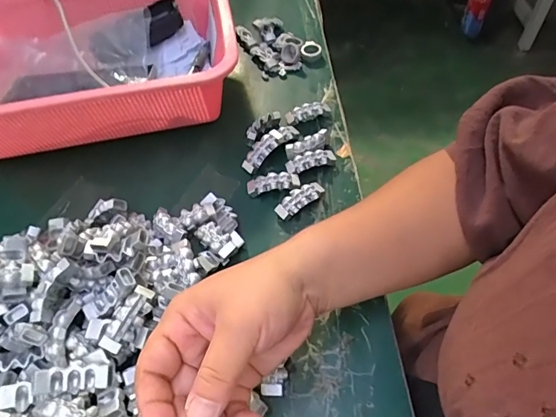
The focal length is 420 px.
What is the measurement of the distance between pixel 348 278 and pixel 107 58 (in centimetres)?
36.0

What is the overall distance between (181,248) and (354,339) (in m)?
0.15

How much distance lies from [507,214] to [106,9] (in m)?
0.50

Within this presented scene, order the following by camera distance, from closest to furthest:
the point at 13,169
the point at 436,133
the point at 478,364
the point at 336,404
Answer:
1. the point at 478,364
2. the point at 336,404
3. the point at 13,169
4. the point at 436,133

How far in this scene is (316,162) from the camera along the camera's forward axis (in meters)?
0.40

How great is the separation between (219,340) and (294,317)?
1.75 inches

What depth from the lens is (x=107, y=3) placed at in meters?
0.51

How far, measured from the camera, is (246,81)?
501 mm

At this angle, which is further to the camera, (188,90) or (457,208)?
(188,90)

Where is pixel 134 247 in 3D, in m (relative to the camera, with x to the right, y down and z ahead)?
(-0.109, 0.030, 0.326)

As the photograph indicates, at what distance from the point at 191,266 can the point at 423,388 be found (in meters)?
0.19

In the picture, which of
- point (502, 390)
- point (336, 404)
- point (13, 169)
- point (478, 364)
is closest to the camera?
point (502, 390)

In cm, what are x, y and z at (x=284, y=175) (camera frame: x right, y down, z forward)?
(0.7, -3.0, 38.9)

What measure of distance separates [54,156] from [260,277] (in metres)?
0.31

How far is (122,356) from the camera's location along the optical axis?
30.4 cm

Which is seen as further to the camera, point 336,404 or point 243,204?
point 243,204

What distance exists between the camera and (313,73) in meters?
0.49

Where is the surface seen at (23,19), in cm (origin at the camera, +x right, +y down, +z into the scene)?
(-29.4, -21.9, 50.2)

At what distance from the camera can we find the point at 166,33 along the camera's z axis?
0.50 metres

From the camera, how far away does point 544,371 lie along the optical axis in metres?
0.17

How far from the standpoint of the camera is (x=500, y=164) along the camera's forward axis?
0.956ft

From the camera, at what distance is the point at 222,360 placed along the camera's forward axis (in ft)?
0.72

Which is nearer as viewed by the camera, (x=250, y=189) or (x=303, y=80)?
(x=250, y=189)
